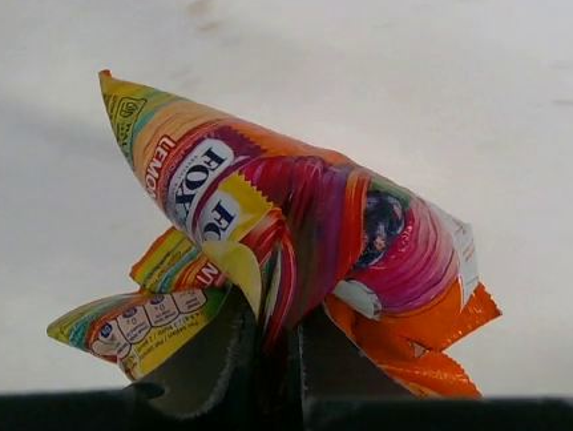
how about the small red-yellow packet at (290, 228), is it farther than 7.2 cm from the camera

Yes

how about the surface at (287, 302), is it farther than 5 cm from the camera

Yes

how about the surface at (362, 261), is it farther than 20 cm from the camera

No

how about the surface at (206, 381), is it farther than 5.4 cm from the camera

Yes

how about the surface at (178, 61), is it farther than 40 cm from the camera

No

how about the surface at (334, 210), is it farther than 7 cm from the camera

Yes

